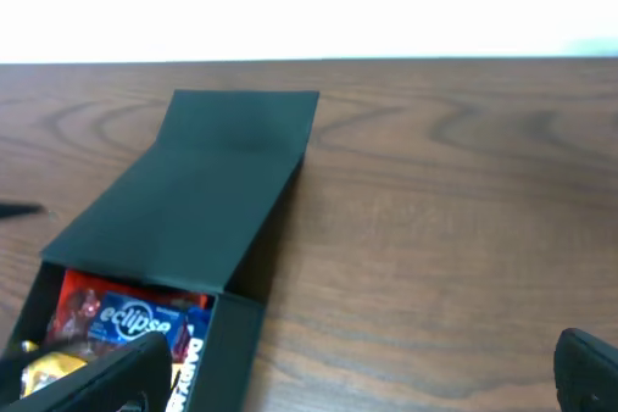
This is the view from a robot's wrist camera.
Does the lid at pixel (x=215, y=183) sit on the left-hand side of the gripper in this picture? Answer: yes
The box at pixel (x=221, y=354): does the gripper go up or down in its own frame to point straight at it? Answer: You'd move down.
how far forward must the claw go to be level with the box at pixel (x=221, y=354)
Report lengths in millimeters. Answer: Around 174 millimeters to go.
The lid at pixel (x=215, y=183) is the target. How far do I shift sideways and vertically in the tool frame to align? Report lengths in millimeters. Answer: Move 149 millimeters to the left and 66 millimeters down.
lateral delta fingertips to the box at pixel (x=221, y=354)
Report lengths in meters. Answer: Probably 0.112 meters to the left.
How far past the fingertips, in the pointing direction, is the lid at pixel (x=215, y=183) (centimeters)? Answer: 31.3 centimeters in the pointing direction.
